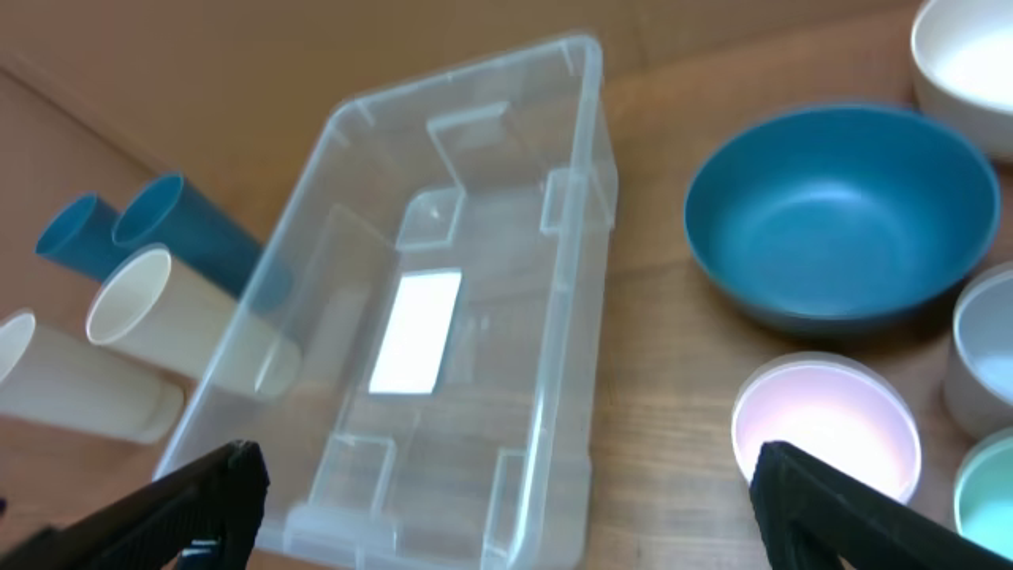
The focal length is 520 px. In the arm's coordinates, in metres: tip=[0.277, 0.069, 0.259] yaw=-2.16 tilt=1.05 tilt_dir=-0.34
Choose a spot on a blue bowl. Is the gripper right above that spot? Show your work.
Blue bowl: at (842, 220)
Going straight down, the gripper lands at: (684, 567)
Gap right in the image: about 0.151 m
Gap up in the image: about 0.219 m
Image right, in the arm's axes = (cos(yaw), sin(yaw)) = (cos(-2.16), sin(-2.16)) = (-0.556, -0.831)
Image up, in the arm's axes = (-sin(yaw), cos(yaw)) = (0.831, -0.556)
Move = gap right * image right + gap up * image up = 0.151 * (-0.556, -0.831) + 0.219 * (0.831, -0.556) = (0.098, -0.247) m
New position = tip + move = (0.277, 0.069) + (0.098, -0.247) = (0.375, -0.178) m
Distance to move = sqrt(0.098^2 + (-0.247)^2) = 0.266 m
Lined up (within 0.02 m)? 0.266 >= 0.02, so no
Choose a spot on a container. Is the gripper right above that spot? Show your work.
Container: at (431, 467)
Going straight down, the gripper lands at: (684, 567)
Gap right in the image: about -0.181 m
Gap up in the image: about 0.075 m
Image right, in the arm's axes = (cos(yaw), sin(yaw)) = (cos(-2.16), sin(-2.16)) = (-0.556, -0.831)
Image up, in the arm's axes = (-sin(yaw), cos(yaw)) = (0.831, -0.556)
Move = gap right * image right + gap up * image up = -0.181 * (-0.556, -0.831) + 0.075 * (0.831, -0.556) = (0.163, 0.109) m
New position = tip + move = (0.277, 0.069) + (0.163, 0.109) = (0.440, 0.178) m
Distance to move = sqrt(0.163^2 + 0.109^2) = 0.196 m
Lined up (within 0.02 m)? 0.196 >= 0.02, so no
